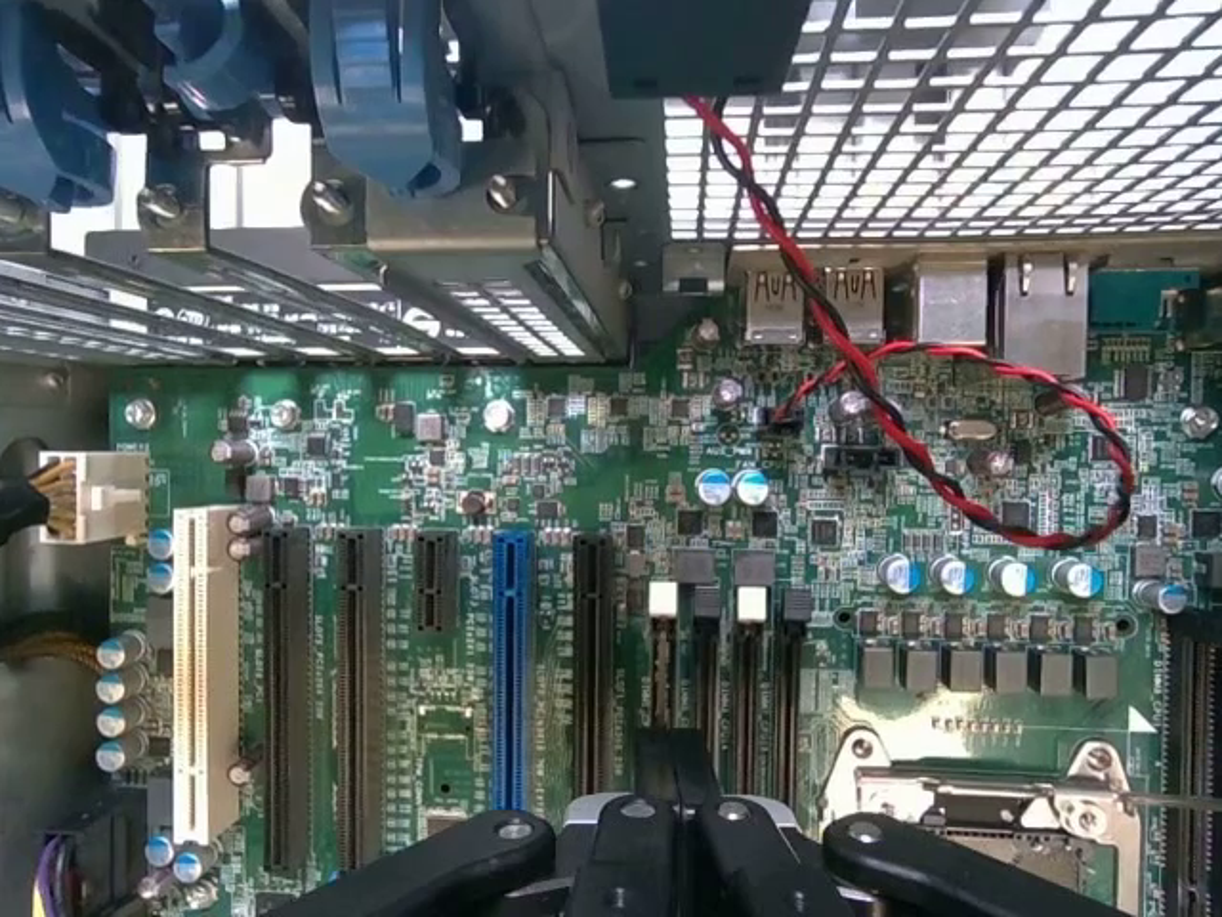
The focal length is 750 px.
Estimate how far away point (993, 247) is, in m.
0.152
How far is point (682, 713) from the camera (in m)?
0.193
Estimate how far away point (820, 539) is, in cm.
18.9
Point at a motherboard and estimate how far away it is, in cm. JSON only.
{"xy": [482, 574], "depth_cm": 19.8}
